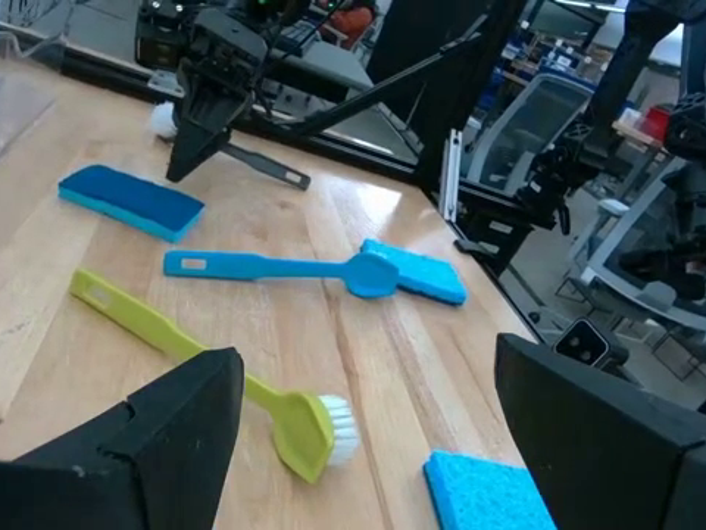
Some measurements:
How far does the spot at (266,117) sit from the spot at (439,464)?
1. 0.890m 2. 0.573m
2.
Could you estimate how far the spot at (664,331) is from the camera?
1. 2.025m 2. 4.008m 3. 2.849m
3.
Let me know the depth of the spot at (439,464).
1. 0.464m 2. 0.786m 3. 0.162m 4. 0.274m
4.
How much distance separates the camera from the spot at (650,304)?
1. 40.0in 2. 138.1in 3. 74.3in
3.
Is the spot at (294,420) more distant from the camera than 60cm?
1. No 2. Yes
1.
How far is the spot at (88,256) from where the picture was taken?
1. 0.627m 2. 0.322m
2.
